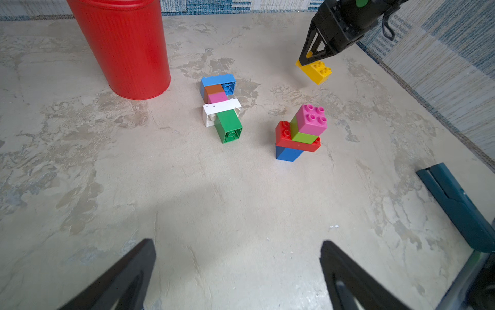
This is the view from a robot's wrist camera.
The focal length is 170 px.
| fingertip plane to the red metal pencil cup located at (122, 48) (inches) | 8 |
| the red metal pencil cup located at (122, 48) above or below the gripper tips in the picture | above |
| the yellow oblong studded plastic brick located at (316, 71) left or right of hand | right |
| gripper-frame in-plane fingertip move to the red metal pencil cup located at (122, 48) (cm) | left by 16 / up by 10 |
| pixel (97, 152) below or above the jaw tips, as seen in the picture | above |
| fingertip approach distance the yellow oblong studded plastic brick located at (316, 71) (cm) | 32 |
